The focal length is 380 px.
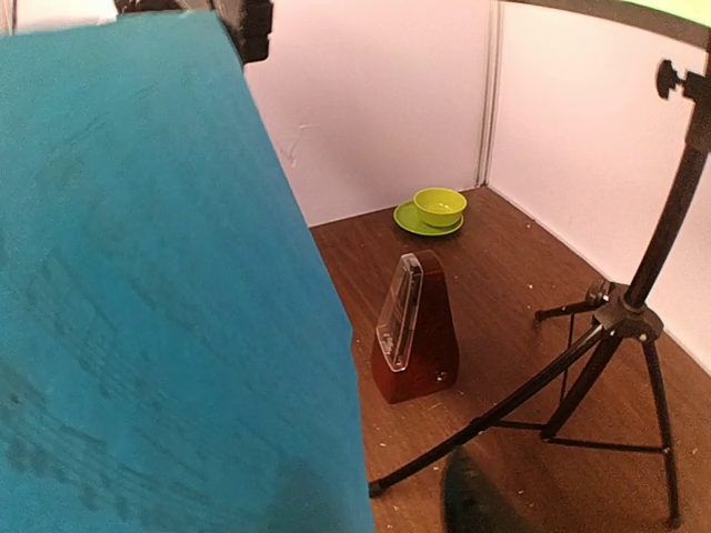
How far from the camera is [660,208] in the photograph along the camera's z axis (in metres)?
0.523

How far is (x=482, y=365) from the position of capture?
1.695ft

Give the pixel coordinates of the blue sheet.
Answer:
[156, 289]

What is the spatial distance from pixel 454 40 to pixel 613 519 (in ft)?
3.059

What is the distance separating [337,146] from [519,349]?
0.557 m

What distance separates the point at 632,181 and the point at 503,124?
1.265ft

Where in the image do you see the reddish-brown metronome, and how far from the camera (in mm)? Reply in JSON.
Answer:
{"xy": [417, 328], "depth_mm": 414}

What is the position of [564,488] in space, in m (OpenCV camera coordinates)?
(0.248, 0.272, 0.357)

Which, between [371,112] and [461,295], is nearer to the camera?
[461,295]

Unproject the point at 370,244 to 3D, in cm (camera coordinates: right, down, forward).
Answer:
(1.9, -3.9, 76.4)

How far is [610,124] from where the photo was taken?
57.9 cm

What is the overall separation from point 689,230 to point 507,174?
1.657 feet

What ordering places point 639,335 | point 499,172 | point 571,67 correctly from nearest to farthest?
point 639,335
point 571,67
point 499,172

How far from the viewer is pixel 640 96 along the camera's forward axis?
49.6 centimetres

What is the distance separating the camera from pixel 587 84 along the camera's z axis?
1.960ft

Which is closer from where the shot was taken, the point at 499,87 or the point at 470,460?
the point at 470,460

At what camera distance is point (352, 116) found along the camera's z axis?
774mm

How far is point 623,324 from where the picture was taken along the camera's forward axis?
0.250 meters

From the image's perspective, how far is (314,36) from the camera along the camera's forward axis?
2.112 feet
